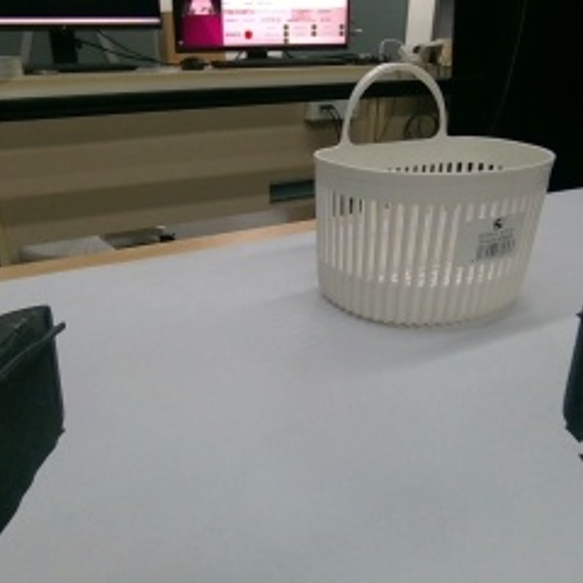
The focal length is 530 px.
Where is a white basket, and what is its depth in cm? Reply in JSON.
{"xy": [428, 202], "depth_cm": 30.2}
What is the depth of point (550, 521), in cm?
19.9
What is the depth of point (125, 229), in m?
1.522
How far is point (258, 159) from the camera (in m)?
1.607
